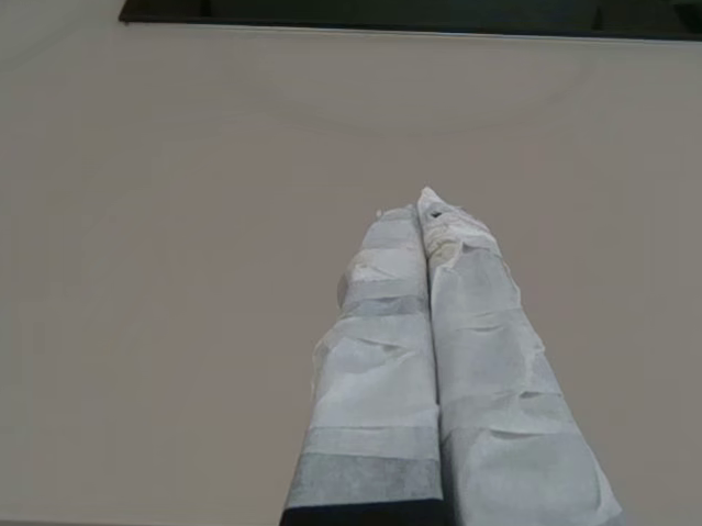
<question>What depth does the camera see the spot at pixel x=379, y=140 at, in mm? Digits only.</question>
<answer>312</answer>
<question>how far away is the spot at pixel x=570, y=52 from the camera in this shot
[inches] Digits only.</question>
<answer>13.6</answer>
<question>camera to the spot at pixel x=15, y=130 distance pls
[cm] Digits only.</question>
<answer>32.2</answer>
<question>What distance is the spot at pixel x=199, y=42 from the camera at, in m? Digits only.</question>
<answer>0.357</answer>
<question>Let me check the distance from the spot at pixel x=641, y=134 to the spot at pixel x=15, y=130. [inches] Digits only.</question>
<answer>11.0</answer>
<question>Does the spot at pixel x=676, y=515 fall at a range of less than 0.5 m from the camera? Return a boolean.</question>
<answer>True</answer>
